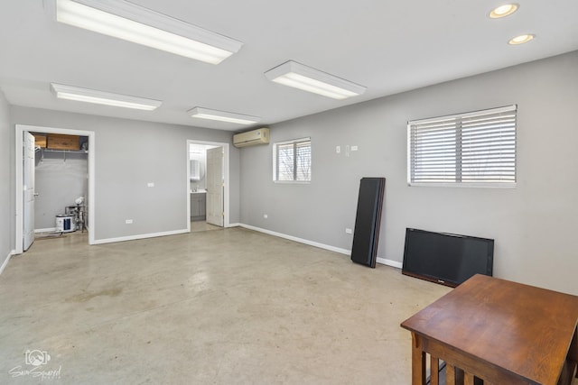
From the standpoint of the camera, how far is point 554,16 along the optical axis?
212 centimetres

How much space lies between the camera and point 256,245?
17.9 ft

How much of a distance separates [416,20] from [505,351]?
2.26 metres

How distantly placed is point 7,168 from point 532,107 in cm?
733

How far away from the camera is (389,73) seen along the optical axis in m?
3.28

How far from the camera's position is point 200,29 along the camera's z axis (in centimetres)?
224

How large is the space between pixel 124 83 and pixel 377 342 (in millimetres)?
4090

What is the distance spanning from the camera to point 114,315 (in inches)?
106

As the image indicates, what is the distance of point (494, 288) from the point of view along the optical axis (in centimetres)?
190

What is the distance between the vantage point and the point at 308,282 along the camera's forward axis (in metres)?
3.53

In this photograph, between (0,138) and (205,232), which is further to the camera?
(205,232)

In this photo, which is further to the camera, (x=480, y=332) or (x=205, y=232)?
(x=205, y=232)

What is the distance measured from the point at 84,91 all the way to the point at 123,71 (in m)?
1.05

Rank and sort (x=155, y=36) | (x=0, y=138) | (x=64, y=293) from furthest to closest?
(x=0, y=138), (x=64, y=293), (x=155, y=36)

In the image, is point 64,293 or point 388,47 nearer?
point 388,47

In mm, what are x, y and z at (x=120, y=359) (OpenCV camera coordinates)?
(-1242, 1232, 2045)

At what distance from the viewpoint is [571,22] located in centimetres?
221

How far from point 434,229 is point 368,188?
3.63 feet

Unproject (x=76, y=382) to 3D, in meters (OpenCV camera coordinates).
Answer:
(-1.38, 1.24, 1.80)

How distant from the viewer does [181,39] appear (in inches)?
90.6

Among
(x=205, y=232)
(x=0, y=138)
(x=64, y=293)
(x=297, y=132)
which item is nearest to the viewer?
(x=64, y=293)

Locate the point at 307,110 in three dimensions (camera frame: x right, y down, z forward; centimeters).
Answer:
(34, -151, 511)

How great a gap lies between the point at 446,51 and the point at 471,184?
1606 mm
